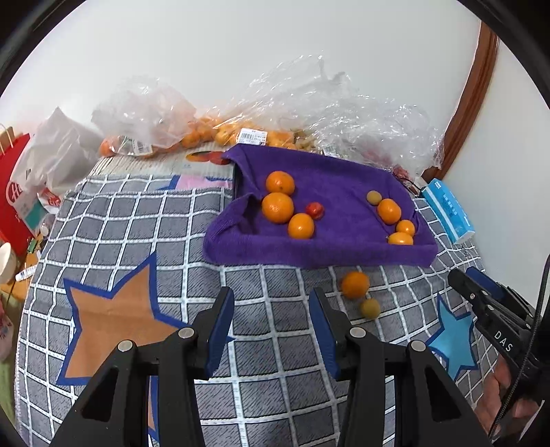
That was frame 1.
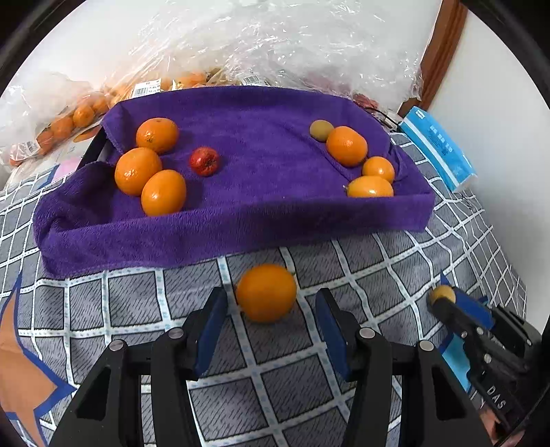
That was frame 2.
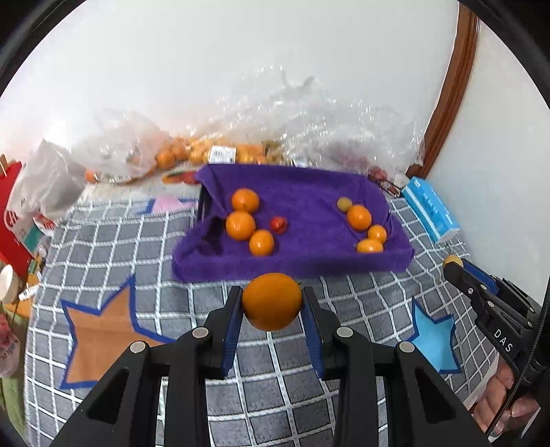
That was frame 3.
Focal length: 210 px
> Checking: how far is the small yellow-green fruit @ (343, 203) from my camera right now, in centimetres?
35.6 cm
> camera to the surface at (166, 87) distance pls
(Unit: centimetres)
32.8 cm
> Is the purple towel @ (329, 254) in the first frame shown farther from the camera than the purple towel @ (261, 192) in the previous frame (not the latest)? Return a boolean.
true
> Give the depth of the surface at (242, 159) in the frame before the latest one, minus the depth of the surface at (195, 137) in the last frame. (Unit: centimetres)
-19.5 cm
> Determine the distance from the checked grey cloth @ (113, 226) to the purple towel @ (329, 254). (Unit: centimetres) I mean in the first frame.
27.3 cm
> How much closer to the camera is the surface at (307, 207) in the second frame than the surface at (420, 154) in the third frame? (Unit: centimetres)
31.5 cm
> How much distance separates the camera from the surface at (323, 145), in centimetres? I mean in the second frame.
21.0 cm
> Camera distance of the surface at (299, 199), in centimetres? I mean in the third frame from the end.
31.3 cm
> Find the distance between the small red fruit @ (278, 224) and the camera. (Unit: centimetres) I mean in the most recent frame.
29.7 cm
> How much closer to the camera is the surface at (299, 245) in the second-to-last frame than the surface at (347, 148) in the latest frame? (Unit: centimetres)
23.0 cm
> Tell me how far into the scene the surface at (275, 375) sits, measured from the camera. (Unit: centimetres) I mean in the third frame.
18.3 cm
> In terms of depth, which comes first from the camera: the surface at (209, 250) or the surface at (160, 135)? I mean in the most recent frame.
the surface at (209, 250)
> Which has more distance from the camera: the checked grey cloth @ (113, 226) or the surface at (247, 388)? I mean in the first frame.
the checked grey cloth @ (113, 226)
